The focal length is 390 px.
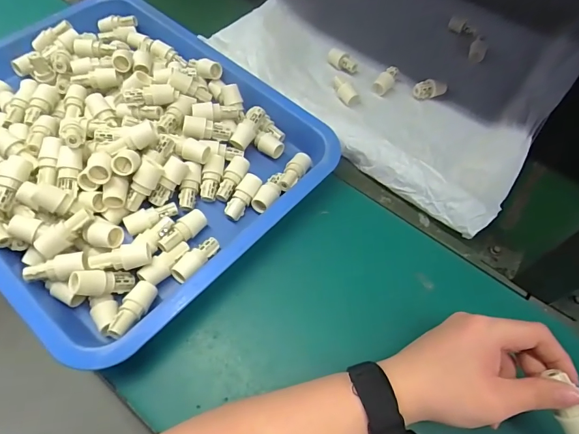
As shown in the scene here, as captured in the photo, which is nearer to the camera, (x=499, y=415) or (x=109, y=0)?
(x=499, y=415)

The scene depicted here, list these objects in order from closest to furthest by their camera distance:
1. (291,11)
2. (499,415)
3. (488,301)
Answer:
1. (499,415)
2. (488,301)
3. (291,11)

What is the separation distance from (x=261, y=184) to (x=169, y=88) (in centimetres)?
14.8

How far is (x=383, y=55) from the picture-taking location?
23.13 inches

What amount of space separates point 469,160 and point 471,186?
0.163 feet

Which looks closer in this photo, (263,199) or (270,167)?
(263,199)

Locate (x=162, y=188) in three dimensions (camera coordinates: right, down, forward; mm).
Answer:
(-128, -29, 394)

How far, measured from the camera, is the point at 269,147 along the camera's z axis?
1.453ft

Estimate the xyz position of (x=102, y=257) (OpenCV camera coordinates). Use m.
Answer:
(-0.165, 0.035, 0.345)

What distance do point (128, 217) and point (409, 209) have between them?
297 mm

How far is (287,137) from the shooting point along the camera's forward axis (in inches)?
18.50

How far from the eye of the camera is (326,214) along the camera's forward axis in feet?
1.416

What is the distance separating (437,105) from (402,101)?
0.046m

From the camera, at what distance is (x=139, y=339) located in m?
0.319

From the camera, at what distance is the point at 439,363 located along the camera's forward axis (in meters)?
0.275

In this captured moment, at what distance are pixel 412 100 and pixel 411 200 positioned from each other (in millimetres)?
180

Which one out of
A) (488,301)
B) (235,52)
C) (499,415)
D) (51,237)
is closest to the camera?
(499,415)

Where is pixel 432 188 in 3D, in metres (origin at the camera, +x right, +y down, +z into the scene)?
(0.151, -0.030, 0.412)

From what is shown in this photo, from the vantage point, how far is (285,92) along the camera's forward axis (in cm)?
48.6

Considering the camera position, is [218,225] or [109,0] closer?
[218,225]

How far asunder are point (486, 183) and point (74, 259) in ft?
1.385

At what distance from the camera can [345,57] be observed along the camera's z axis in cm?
54.8

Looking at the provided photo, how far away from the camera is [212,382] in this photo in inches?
13.18
